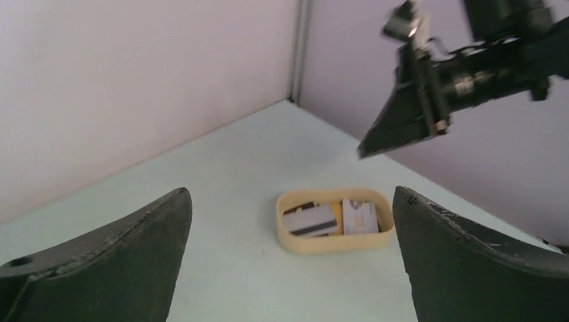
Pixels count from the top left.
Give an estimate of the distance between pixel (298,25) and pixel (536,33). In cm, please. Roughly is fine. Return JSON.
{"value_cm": 57}
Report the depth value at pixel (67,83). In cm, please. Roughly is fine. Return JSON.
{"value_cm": 51}
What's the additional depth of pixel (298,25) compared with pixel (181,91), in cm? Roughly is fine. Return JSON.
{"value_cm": 15}
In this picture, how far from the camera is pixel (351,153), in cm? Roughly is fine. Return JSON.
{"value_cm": 74}
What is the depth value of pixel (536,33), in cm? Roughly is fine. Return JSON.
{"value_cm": 32}
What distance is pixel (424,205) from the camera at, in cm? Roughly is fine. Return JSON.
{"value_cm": 11}
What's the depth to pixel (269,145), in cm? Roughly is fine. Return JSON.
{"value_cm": 74}
